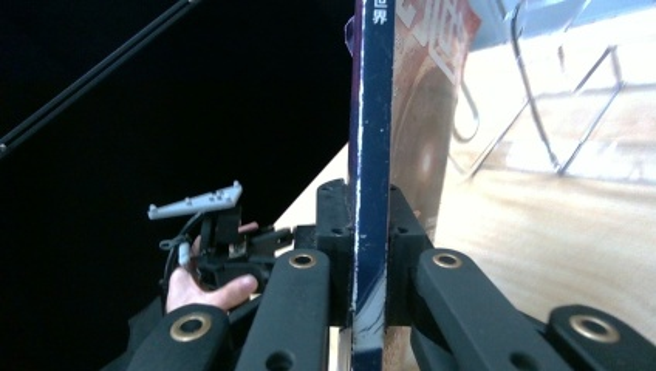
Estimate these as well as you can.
Operator: camera-to-spot at pixel (73, 184) minus camera-to-spot at pixel (533, 61)? Answer in inches.
Robot: 23.7in
Operator: How far does the spot at pixel (291, 22) lie from the point of view of this shot? Answer in inches.
Robot: 54.0in
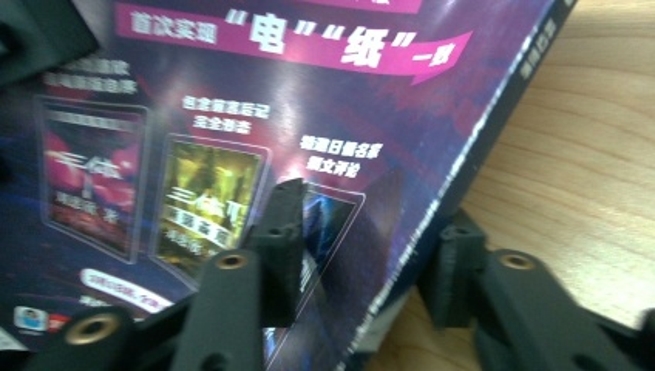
Operator: camera-to-spot at pixel (643, 214) minus camera-to-spot at pixel (490, 262)? Answer in inches.
Robot: 0.9in
Operator: How far does the spot at pixel (251, 291) lie from the point of view of this shot? Answer in inches.
Robot: 2.4in
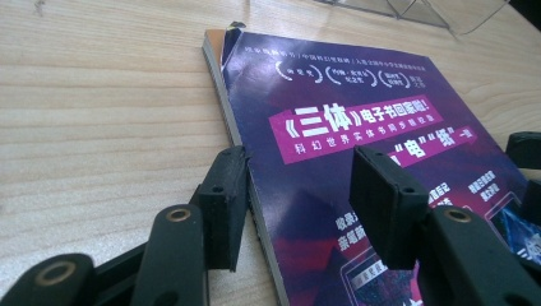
Operator: camera-to-spot at pixel (157, 12) minus camera-to-spot at pixel (33, 29)? Answer in inches.
Robot: 1.3in
Operator: How far does the spot at pixel (257, 72) lie from the point of view of this shot? Answer in inches.
Robot: 5.4in
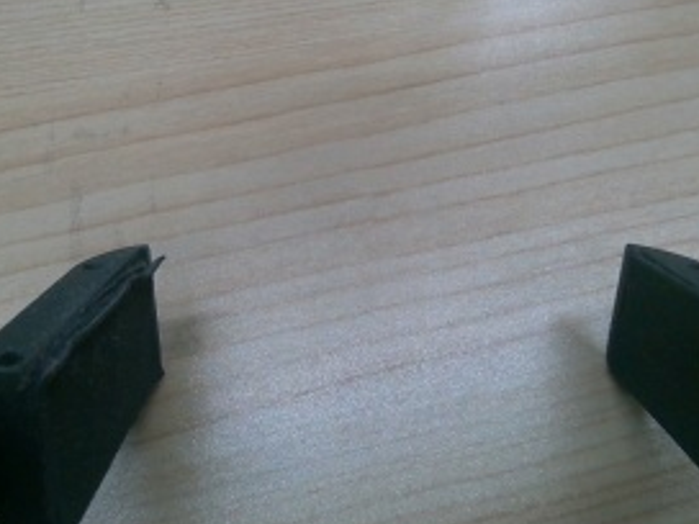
Operator: camera-to-spot at pixel (692, 73) minus camera-to-spot at pixel (1, 337)? Answer in inches.
Robot: 3.0in
Operator: How far does the spot at pixel (170, 327) lie from the point of view of this shot? Answer in inches.
Robot: 4.2in
